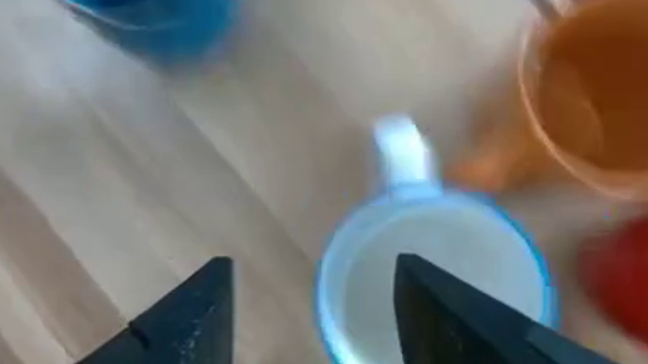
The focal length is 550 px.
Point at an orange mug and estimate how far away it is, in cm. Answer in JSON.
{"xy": [621, 117], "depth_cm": 27.5}
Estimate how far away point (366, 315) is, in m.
0.199
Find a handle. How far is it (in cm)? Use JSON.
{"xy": [406, 150], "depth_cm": 21.1}
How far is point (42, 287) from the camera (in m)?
0.358
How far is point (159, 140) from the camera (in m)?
0.360
